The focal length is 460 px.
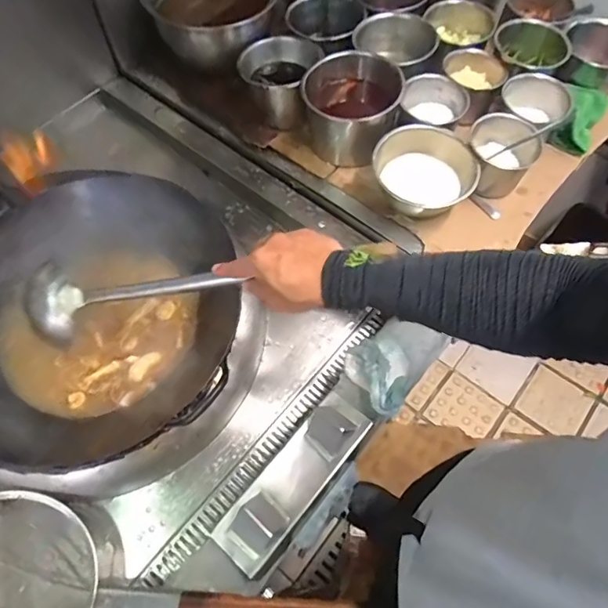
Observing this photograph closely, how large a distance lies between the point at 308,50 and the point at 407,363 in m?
0.604

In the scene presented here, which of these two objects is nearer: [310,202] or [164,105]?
[310,202]

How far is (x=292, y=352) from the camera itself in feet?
2.594

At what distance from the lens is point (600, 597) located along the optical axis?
21.9cm

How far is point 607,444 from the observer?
0.860ft

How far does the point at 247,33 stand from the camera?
930 mm

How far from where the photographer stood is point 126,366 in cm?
67.3

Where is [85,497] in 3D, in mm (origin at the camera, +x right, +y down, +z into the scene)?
(-315, 279, 664)

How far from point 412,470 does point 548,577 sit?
1144mm

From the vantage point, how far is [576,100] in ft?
2.830

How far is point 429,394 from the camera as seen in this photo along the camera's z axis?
1470mm

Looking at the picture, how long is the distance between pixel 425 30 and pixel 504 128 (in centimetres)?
24.4

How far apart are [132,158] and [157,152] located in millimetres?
66

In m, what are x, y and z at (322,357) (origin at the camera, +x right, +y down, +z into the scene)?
(0.031, 0.092, 0.786)

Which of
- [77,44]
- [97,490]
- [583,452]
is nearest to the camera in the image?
[583,452]

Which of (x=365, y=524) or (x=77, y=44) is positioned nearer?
(x=77, y=44)

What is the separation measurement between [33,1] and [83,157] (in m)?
0.291

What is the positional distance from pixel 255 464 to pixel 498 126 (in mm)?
689

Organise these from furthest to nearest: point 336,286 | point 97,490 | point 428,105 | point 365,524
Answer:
point 365,524, point 428,105, point 97,490, point 336,286

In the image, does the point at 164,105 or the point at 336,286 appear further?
the point at 164,105

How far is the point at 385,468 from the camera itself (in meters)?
1.352

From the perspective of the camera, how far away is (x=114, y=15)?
0.909 m

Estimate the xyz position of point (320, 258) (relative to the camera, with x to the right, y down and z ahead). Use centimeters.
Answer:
(1.7, -4.8, 48.6)
